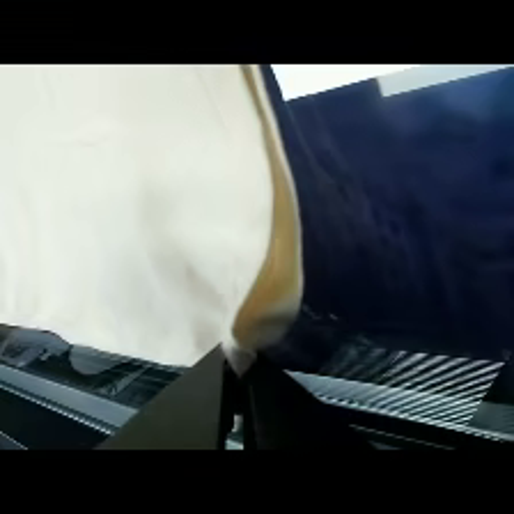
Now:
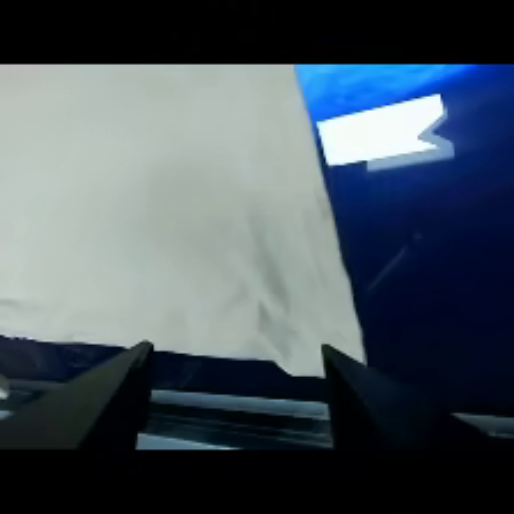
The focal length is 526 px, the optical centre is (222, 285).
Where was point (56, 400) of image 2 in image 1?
on the gripper
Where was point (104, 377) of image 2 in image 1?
on the gripper
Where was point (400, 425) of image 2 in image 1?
on the gripper
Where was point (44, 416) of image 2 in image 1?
on the gripper
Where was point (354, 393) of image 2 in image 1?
on the gripper
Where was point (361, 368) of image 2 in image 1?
on the gripper
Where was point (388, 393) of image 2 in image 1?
on the gripper
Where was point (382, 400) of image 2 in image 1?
on the gripper
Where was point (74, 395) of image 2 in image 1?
on the gripper
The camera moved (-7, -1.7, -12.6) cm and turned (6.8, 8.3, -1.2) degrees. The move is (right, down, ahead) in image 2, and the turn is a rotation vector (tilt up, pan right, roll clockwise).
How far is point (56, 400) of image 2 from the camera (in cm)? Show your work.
In image 1: it moves with the camera, so can't triangulate
Depth by eye: about 11.8 cm
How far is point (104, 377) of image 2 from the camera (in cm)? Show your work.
In image 1: it moves with the camera, so can't triangulate
Depth by eye: about 13.2 cm
